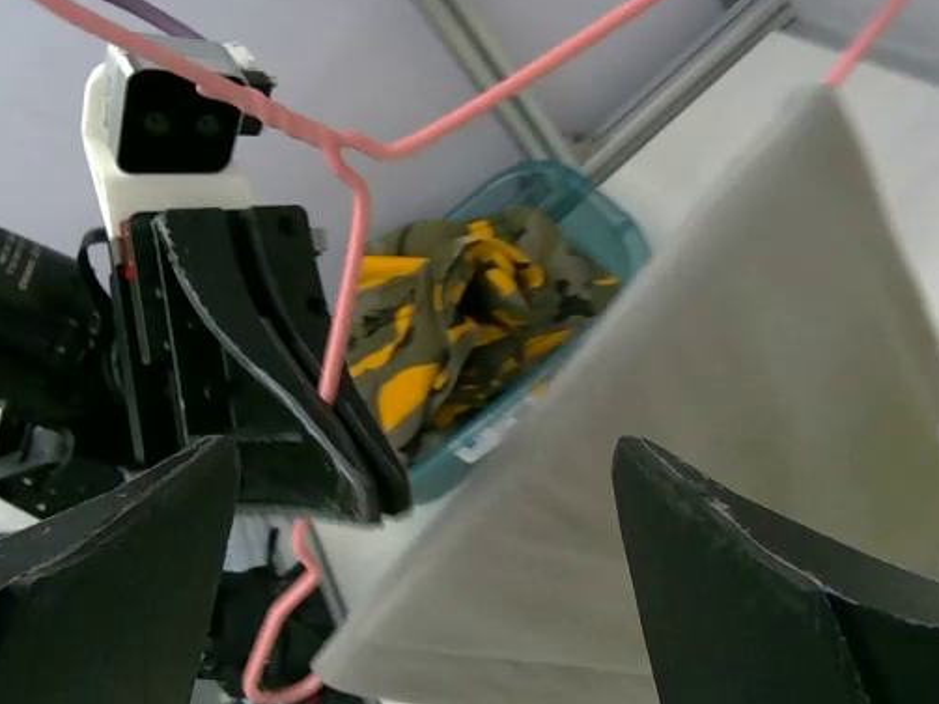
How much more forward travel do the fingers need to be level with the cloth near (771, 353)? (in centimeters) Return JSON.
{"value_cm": 8.8}
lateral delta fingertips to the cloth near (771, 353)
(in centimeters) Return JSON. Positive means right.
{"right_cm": 12.3}
